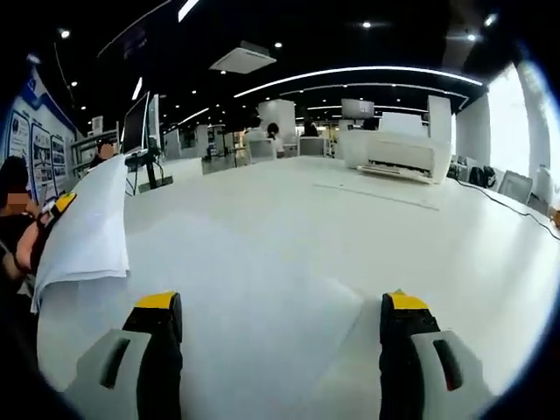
If I'm looking through this camera, how far away is pixel x=216, y=324, in m? No need to be exact.
0.10 meters, roughly.
How far away does pixel x=368, y=258 sit from the point where this was shot, in m? No need to be exact.
Roughly 0.16 meters from the viewpoint.
Would pixel x=354, y=217 be more than 0.15 meters from the camera in this shot?
yes
